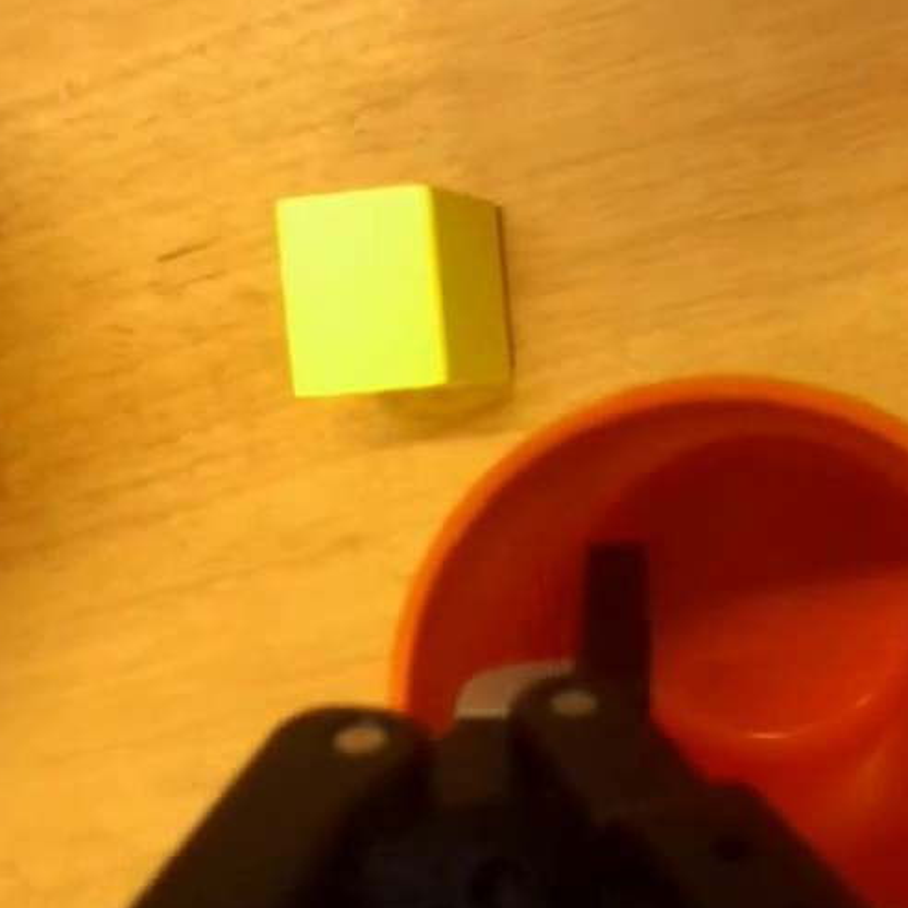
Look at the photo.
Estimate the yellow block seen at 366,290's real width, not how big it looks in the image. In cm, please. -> ~4.0 cm
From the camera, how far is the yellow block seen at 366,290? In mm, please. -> ~231 mm
